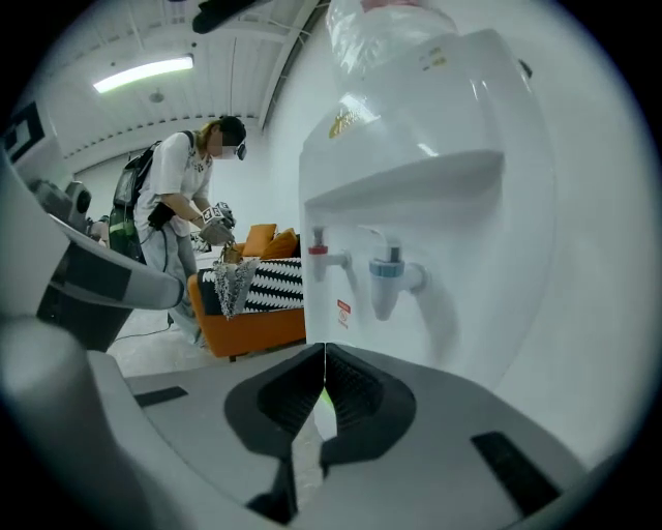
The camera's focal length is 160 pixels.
The distance from the camera to pixel (283, 280) is 61.1 centimetres.
Pixel (411, 284) is at a depth of 12.3 centimetres.
Pixel (289, 324) and pixel (355, 151) are 69.2 centimetres apart.
The z-distance from the camera to pixel (434, 148) is 6.8 centimetres.
Taking depth into account, pixel (411, 284) and pixel (260, 148) are 324.2 centimetres apart.
The distance separating pixel (434, 148) and pixel (283, 280) is roughly 60.8 centimetres.
Judging by eye, pixel (260, 148) is 224.2 centimetres from the camera.
From the viewpoint of this photo, pixel (336, 242) is 23.3 centimetres away.
